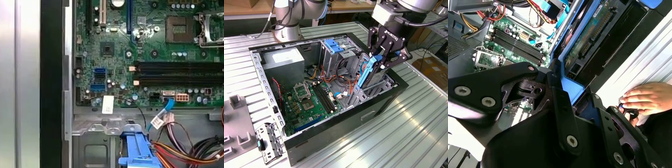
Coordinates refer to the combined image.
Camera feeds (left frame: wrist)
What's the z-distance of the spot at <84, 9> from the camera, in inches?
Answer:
Roughly 14.9 in.
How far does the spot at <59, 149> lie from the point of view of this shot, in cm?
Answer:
I'd say 21.4 cm.
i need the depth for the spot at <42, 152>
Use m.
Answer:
Roughly 0.214 m from the viewpoint.
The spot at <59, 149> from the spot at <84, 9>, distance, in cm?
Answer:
Somewhere around 23.5 cm.
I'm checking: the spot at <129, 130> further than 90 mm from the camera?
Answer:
Yes
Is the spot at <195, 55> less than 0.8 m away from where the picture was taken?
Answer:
Yes
